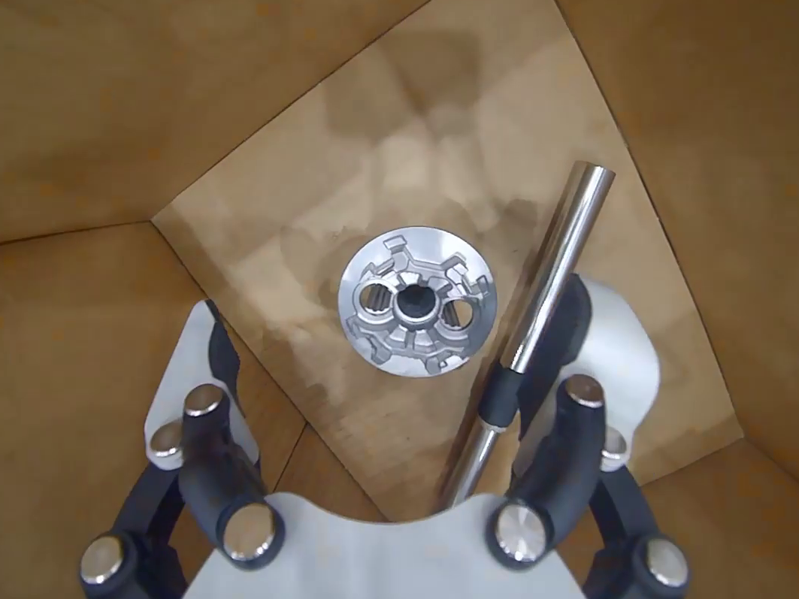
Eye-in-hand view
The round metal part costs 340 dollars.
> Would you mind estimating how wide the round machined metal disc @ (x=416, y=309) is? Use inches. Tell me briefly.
About 2.3 inches, judging by the image.
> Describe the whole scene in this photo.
A gripper with dark links and pale metal fingers reaches down into a brown box. On the bottom of the box lie a round silver metal part with holes in it and a shiny metal rod with a black band.
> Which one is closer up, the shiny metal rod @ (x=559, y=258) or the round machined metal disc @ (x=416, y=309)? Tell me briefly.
The round machined metal disc is closer.
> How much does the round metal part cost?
The round metal part costs 340 dollars.
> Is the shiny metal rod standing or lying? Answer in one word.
Lying
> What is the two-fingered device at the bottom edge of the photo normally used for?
It is used for grasping and picking up objects.
